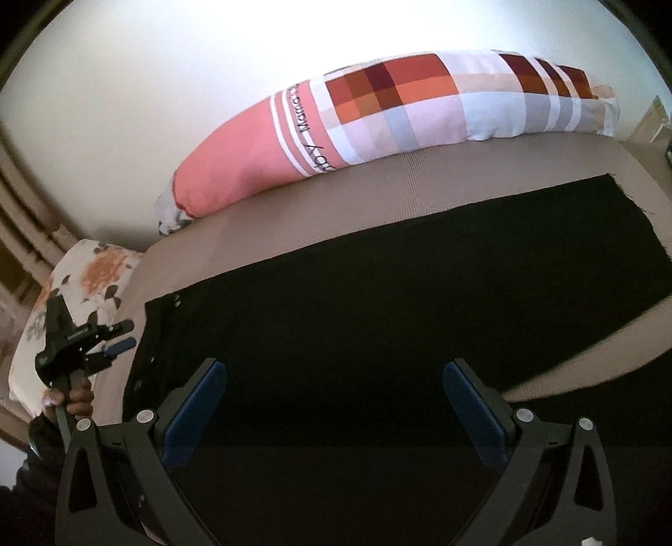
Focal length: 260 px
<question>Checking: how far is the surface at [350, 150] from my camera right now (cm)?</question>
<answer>about 34.7 centimeters</answer>
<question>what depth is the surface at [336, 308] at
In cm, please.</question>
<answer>about 24.8 centimeters</answer>
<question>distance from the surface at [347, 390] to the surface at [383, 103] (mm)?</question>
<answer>about 344 millimeters</answer>
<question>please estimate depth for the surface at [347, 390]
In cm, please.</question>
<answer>about 19.6 centimeters</answer>
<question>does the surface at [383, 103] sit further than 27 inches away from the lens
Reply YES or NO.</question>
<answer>NO</answer>
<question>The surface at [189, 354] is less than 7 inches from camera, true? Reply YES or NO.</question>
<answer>NO</answer>
